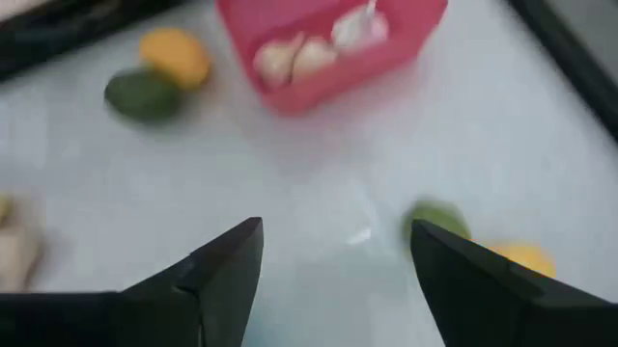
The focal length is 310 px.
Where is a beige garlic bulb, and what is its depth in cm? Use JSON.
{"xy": [273, 61], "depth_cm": 26.7}
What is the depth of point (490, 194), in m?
0.28
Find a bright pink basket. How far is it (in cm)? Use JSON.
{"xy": [261, 20], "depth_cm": 32.5}
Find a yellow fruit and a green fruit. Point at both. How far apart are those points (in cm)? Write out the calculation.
Yellow fruit: pixel (172, 52), depth ≈ 29.7 cm
Green fruit: pixel (142, 94), depth ≈ 29.9 cm
Gap across the image ≈ 5.0 cm
Depth gap = 29.9 - 29.7 = 0.2 cm
Straight-line distance = sqrt(gap across the image^2 + depth gap^2) = sqrt(5.0^2 + 0.2^2) = 5.0 cm
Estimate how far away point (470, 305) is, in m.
0.07
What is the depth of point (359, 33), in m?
0.28
